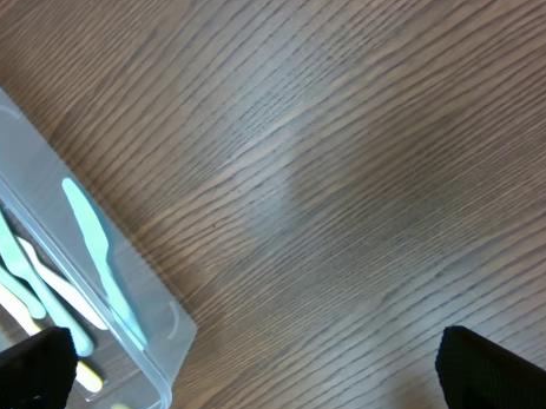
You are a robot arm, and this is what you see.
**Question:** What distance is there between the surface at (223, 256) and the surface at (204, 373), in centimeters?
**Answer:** approx. 12.1 centimetres

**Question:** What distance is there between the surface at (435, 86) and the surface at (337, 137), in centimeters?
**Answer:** approx. 7.8 centimetres

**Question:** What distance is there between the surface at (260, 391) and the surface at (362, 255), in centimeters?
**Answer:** approx. 16.4 centimetres

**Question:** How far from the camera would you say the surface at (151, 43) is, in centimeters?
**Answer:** approx. 30.4 centimetres

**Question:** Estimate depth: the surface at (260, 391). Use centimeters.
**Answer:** approx. 35.7 centimetres

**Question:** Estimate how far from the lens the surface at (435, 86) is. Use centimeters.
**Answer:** approx. 28.3 centimetres

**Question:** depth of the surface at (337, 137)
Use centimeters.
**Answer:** approx. 30.0 centimetres

